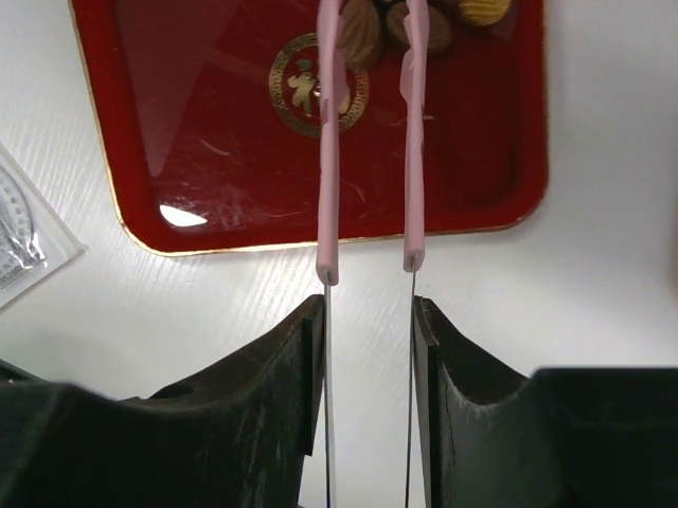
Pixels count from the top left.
| pixel [179, 388] vs pixel [262, 94] farther | pixel [262, 94] |
| camera-to-pixel [598, 338] distance (meters) | 0.267 |
| range to pixel [247, 219] (meters) | 0.281 |
| viewer distance to pixel [392, 86] (meters) | 0.251 |
| 3D dist pixel [262, 94] to pixel [247, 219] (meters) | 0.072 |
| pixel [521, 309] camera distance (meters) | 0.270 |
| pixel [4, 191] distance from lens (meters) | 0.300 |
| pixel [598, 338] to pixel [4, 191] straight line (meters) | 0.374 |
